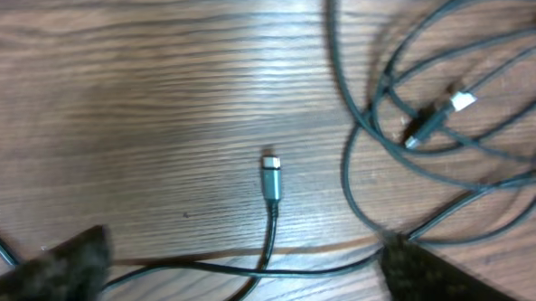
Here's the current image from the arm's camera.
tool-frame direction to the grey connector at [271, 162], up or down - down
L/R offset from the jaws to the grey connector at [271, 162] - right: 0.6 inches
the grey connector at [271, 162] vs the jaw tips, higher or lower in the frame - higher
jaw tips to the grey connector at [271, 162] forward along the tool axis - 3.4 inches
